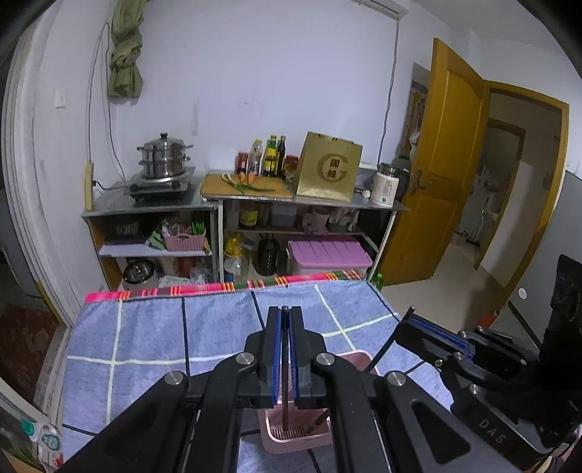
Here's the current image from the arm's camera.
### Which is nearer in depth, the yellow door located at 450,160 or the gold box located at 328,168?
the gold box

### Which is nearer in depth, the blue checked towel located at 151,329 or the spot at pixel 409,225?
the blue checked towel located at 151,329

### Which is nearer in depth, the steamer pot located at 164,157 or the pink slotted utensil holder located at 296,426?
the pink slotted utensil holder

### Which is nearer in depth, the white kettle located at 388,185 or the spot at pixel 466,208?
the white kettle located at 388,185

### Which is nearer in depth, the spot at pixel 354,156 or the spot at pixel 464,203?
the spot at pixel 354,156

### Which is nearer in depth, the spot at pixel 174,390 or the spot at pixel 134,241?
the spot at pixel 174,390

